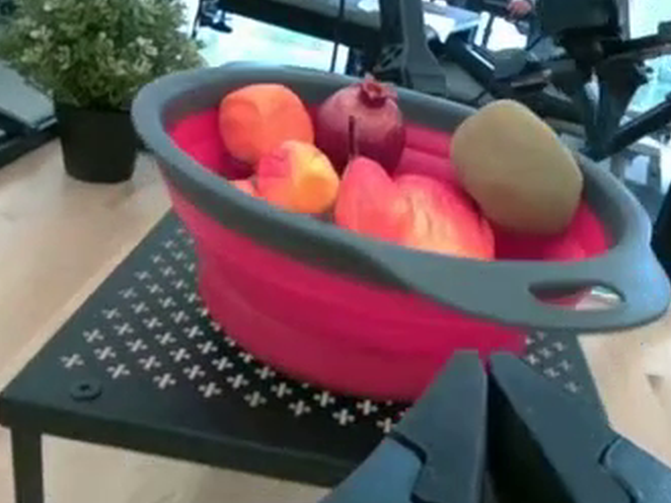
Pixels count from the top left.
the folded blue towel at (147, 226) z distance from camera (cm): Not in this picture.
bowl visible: Yes.
